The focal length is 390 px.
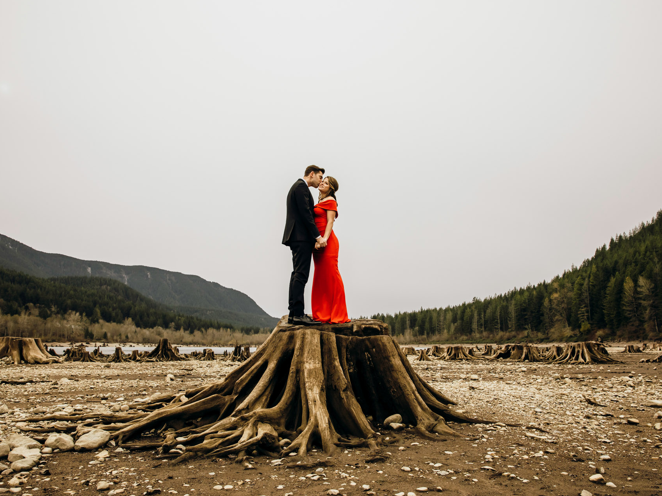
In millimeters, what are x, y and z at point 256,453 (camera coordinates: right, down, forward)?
(-922, 2532, 4775)

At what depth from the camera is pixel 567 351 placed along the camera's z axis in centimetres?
2384

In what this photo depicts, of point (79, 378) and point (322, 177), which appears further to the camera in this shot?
point (79, 378)

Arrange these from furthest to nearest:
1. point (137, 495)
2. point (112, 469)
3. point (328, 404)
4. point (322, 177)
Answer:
point (322, 177) > point (328, 404) > point (112, 469) > point (137, 495)

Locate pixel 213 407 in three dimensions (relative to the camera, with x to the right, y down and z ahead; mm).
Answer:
(-1795, 2448, 5943)

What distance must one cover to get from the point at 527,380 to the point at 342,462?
12.6 meters

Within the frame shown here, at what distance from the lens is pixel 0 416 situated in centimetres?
703

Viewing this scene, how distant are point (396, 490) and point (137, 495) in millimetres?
2376

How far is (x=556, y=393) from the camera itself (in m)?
10.6

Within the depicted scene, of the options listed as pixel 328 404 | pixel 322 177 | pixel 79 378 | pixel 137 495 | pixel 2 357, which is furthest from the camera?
pixel 2 357

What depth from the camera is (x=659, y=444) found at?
535cm

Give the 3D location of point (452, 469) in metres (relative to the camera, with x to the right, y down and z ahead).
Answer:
(1.31, 2.41, 4.27)

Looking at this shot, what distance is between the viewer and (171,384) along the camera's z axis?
13843 mm

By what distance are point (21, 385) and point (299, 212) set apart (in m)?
11.9

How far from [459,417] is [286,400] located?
9.74 feet

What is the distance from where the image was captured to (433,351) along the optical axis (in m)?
38.5

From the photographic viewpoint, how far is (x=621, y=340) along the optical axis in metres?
80.5

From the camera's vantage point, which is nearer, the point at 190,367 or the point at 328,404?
the point at 328,404

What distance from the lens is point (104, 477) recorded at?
4026 millimetres

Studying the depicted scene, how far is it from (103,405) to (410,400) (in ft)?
22.5

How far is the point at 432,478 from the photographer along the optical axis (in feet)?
13.0

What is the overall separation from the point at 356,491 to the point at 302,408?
2.20 m

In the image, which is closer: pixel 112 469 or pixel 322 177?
pixel 112 469
